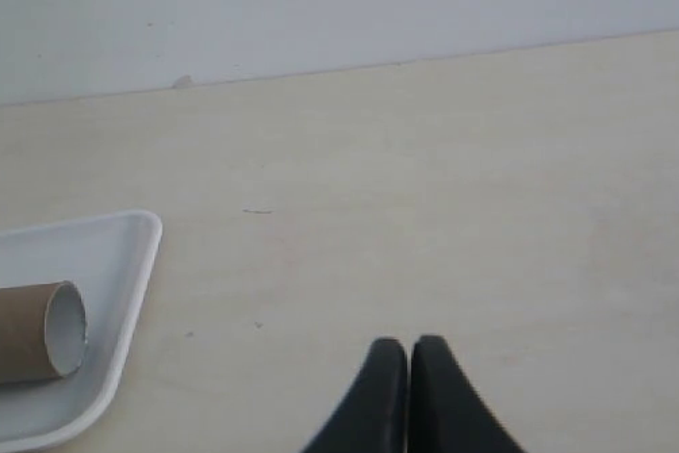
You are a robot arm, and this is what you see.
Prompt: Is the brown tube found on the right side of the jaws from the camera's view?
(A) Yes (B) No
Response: (B)

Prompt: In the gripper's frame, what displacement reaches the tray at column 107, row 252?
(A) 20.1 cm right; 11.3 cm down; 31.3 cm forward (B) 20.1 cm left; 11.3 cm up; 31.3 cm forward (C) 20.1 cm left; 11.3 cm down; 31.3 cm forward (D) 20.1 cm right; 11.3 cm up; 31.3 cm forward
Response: (C)

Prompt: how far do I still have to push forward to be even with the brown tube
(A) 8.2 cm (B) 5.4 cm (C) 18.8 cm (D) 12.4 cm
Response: (C)

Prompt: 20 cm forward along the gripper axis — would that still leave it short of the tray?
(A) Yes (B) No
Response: (A)

